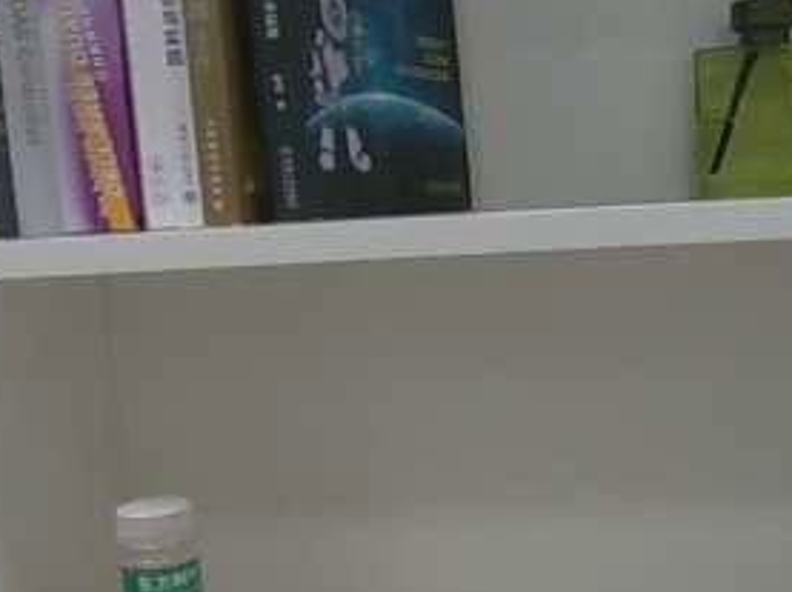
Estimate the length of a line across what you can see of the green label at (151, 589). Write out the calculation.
Physical span ≈ 3.7 cm
Edge pixels: (124, 589), (201, 589)
Apparent span = 201 - 124 = 77 px
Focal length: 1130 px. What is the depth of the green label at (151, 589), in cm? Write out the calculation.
Distance from the camera = focal length × physical span / apparent span = 1130 × 3.7 / 77 = 54.3 cm
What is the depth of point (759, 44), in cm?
63.9
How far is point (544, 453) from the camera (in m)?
0.734
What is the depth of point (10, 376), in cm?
60.7
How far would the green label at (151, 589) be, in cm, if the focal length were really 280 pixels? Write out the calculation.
Distance from the camera = focal length × physical span / apparent span = 280 × 3.7 / 77 = 13.5 cm
